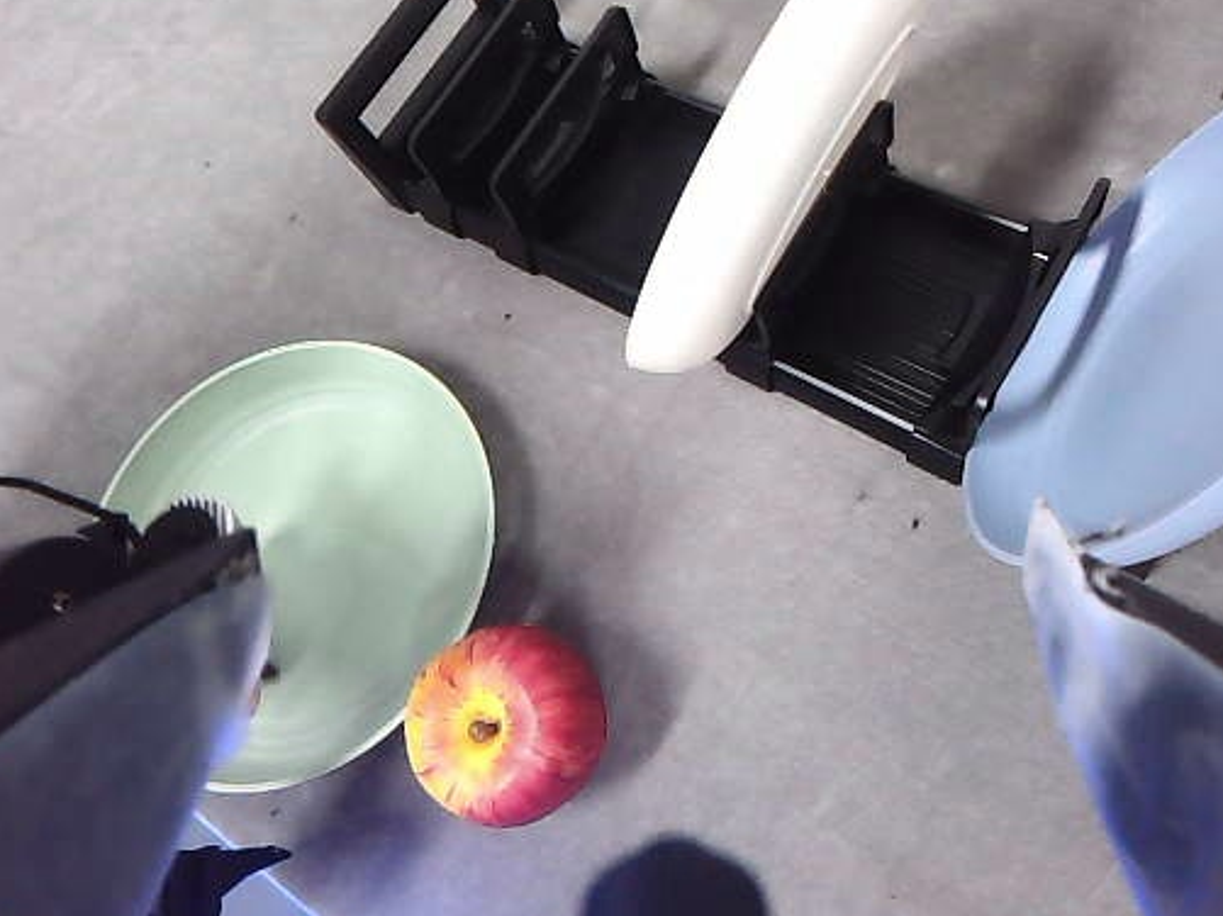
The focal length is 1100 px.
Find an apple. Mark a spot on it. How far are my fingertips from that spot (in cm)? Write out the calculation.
Where the fingertips would meet: pixel (656, 561), depth ≈ 13.4 cm
Apple: pixel (505, 712), depth ≈ 39.3 cm
Ahead = object depth - fingertip depth = 39.3 - 13.4 = 25.9 cm
Right of the fingertips ≈ -5.4 cm
Down from the fingertips ≈ 10.4 cm
Straight-line distance = √(ahead² + right² + down²) = √(25.9² + (-5.4)² + 10.4²) = 28.4 cm
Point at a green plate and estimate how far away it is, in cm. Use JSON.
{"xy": [337, 449], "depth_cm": 52.2}
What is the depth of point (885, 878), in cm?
39.9
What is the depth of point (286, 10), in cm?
65.3
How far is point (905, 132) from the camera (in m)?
0.52
